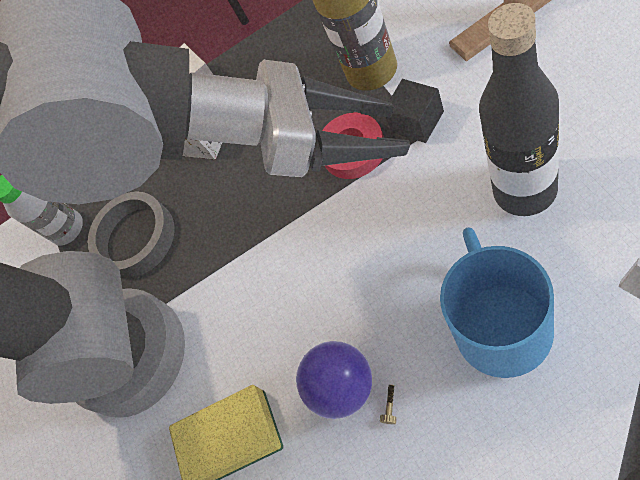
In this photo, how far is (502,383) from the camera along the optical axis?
56.3 cm

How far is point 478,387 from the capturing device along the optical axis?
1.862 feet

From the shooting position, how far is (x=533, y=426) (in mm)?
541

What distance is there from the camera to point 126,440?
2.136 ft

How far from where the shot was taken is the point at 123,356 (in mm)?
569

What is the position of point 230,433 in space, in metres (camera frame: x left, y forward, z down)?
(0.080, 0.590, 0.174)

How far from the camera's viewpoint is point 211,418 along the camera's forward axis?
60.2 cm

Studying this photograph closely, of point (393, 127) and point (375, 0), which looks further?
point (393, 127)

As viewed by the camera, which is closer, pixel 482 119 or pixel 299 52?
pixel 482 119

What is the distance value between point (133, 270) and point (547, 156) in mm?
440

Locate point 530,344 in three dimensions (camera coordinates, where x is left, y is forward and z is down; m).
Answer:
(-0.158, 0.492, 0.078)

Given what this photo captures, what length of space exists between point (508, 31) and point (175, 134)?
226mm

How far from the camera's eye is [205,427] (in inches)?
23.63

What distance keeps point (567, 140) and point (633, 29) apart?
0.143m

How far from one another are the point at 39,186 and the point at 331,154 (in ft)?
0.611

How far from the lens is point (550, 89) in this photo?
0.489 m

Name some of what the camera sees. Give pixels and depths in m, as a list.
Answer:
- bottle (41, 214): 0.727 m
- sponge (226, 436): 0.590 m

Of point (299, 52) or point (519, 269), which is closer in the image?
point (519, 269)
